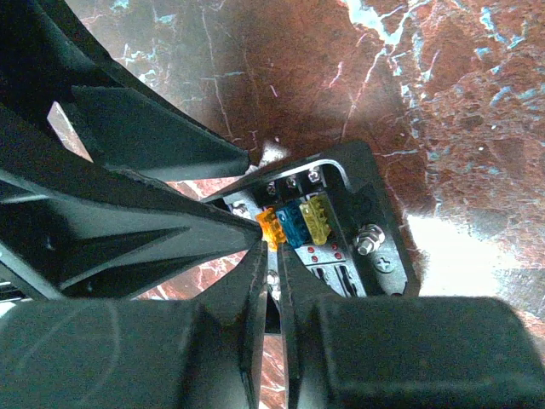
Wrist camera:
Q: So how far away from us is point (441, 20) in this picture, in millimetres? No need to be exact.
A: 114 millimetres
Q: Give the depth of point (89, 45) relative to the camera. In millimetres, please. No need to be exact.
A: 129 millimetres
Q: Check if point (274, 77) is closer to camera than point (54, 69). (yes/no)
A: no
Q: Checking: how far is point (515, 146) from my camera right now, in millimetres? No need to be exact.
A: 117 millimetres
